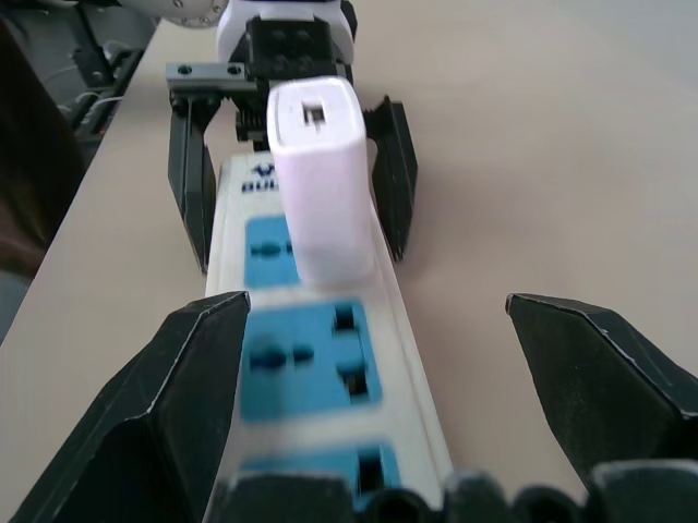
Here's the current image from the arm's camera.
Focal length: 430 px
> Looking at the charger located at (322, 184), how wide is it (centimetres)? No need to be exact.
about 2 cm
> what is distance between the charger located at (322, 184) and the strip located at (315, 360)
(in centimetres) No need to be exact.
about 5 cm
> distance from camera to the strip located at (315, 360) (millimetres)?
about 113 mm
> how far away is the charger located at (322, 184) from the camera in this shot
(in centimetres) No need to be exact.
about 11 cm
